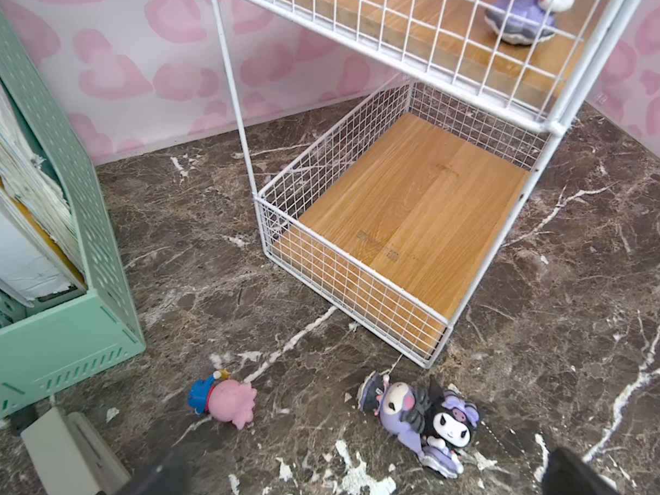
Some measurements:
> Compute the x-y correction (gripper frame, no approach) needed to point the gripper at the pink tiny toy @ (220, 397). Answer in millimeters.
111 millimeters to the left; 130 millimeters down.
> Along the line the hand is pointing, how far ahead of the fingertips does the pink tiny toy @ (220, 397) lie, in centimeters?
14.5 centimeters.
